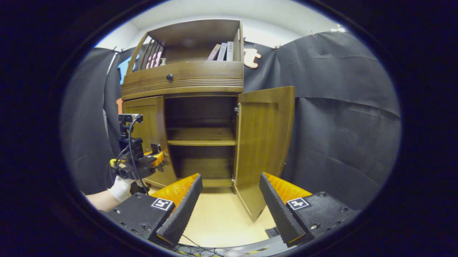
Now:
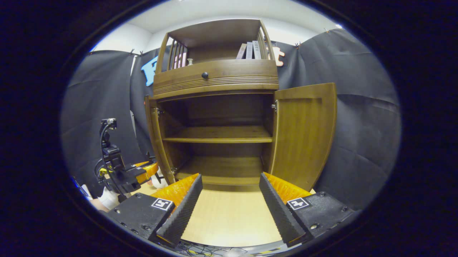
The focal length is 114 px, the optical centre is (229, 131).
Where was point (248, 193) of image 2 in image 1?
[216, 194]
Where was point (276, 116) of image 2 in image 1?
[238, 120]
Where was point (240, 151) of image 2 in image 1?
[208, 153]
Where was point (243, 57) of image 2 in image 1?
[214, 58]
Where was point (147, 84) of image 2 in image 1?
[121, 83]
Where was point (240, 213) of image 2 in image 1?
[210, 215]
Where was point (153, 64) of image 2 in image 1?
[129, 62]
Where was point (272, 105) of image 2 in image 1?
[235, 108]
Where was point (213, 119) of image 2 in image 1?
[180, 120]
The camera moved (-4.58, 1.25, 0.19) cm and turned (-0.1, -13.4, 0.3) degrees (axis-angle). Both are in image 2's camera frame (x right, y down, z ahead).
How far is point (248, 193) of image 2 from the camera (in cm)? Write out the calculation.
In image 1: (216, 194)
Lens distortion: too large to triangulate
Estimated depth ≈ 57.1 cm
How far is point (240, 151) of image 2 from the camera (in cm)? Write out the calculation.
In image 1: (208, 153)
Lens distortion: small
With the camera's turn undone = (208, 153) rotated by (0.1, 13.4, -0.3) degrees = (235, 153)
Parallax in x = 235 - 240 = -5 px, too small to triangulate
Estimated depth ≈ 86.7 cm
